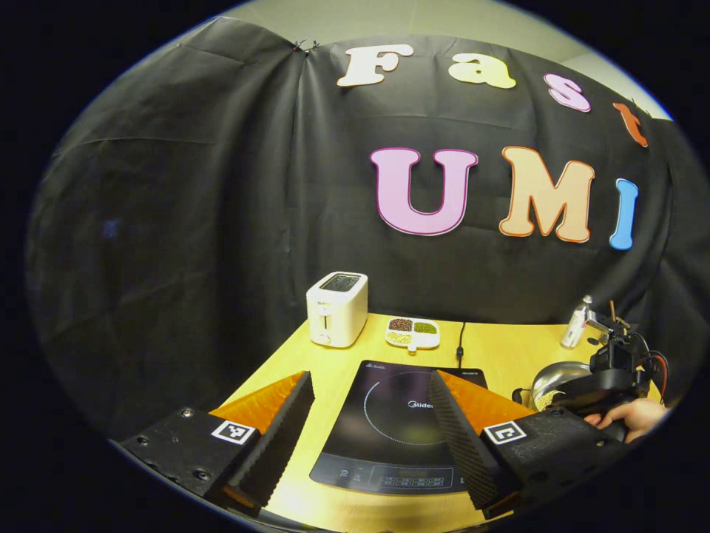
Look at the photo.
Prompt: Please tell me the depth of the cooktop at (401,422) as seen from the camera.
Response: 12.2 in

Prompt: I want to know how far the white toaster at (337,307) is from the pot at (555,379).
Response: 22.0 in

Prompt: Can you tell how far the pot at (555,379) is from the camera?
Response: 12.4 in

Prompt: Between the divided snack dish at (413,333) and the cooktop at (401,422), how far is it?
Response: 14.2 in

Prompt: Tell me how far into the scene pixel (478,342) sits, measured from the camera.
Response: 24.1 in

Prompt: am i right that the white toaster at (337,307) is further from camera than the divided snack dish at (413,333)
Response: no

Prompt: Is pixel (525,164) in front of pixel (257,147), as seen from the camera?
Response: yes

